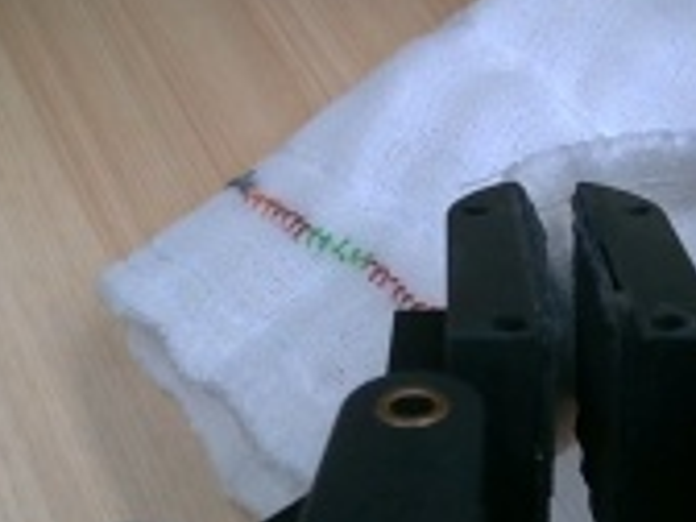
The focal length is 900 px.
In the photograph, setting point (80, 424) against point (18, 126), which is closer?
point (80, 424)

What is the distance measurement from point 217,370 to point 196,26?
0.089 meters

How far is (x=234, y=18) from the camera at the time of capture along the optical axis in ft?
0.715

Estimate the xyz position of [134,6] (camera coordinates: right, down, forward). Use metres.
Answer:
(-0.050, -0.061, 0.218)

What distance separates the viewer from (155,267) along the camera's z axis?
0.600 feet

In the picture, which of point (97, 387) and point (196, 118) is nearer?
point (97, 387)

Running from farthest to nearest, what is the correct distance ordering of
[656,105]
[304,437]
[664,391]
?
[656,105], [304,437], [664,391]

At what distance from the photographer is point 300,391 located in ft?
0.551

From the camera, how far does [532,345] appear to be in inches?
2.91

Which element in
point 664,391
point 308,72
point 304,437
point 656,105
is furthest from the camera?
point 308,72

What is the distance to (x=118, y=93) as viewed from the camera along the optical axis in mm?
207

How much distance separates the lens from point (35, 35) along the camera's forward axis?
0.214m

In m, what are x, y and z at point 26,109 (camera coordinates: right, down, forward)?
(-0.069, -0.033, 0.204)

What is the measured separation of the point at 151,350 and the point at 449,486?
0.406 ft

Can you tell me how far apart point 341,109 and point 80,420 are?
0.081m

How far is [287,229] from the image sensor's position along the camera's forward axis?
0.185m

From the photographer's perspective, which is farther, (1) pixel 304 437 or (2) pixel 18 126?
(2) pixel 18 126

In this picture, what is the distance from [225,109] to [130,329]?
0.055 m

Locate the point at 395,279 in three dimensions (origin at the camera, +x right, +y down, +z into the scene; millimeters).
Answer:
(10, 3, 175)

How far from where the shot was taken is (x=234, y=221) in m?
0.187

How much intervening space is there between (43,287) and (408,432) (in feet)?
0.440

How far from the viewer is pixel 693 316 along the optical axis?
0.074 m
